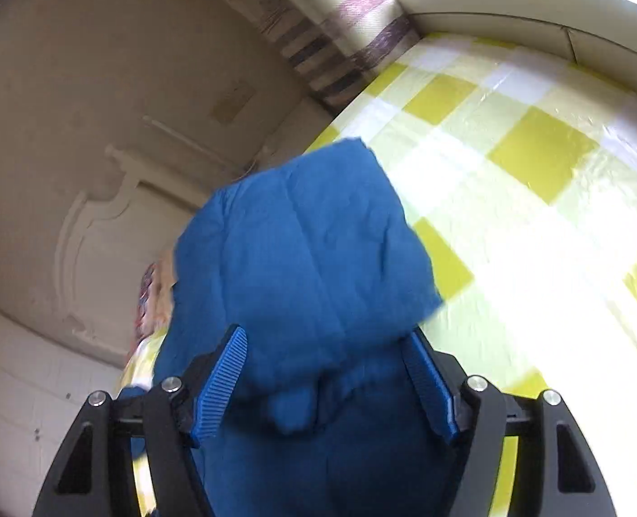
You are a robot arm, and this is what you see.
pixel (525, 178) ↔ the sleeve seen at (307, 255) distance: 13.2 centimetres
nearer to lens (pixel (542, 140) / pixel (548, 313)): Pixel (548, 313)
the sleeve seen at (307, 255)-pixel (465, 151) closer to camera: The sleeve seen at (307, 255)
